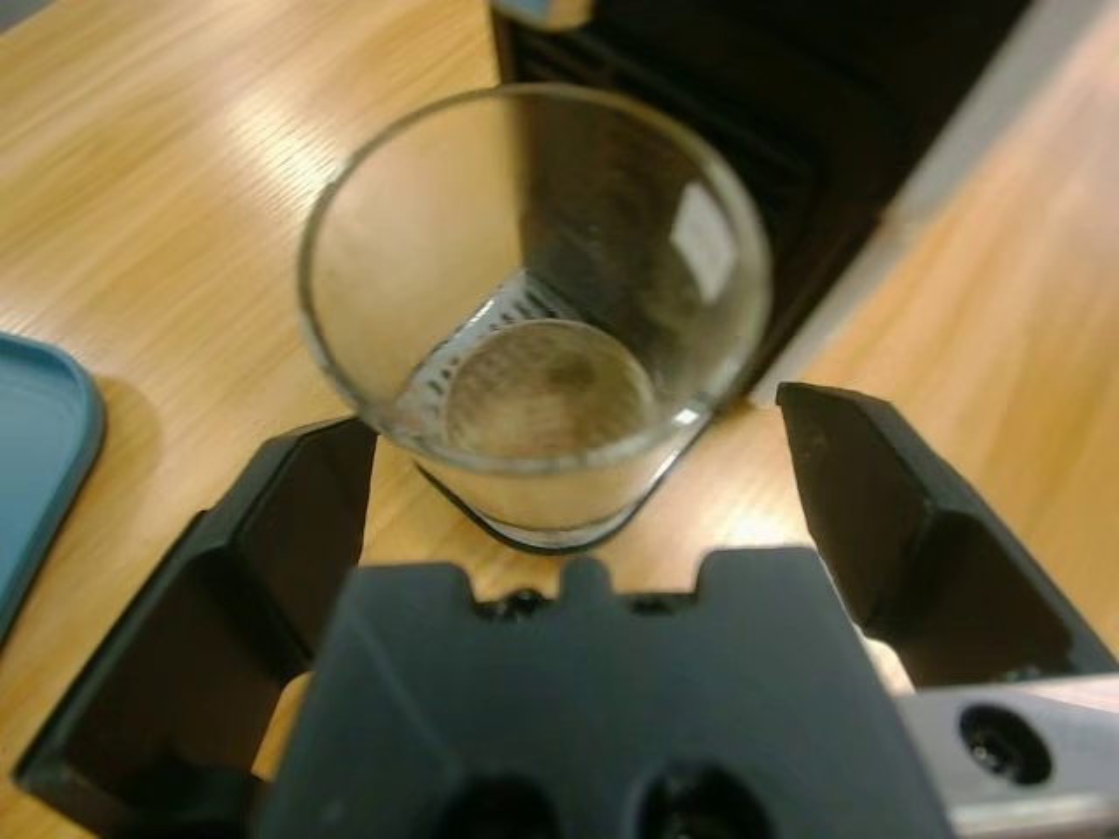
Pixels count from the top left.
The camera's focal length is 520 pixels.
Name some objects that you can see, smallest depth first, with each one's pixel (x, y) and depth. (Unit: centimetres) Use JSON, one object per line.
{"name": "black coffee machine", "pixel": [847, 124], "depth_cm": 7.5}
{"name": "blue tray", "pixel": [51, 409], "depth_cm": 17.8}

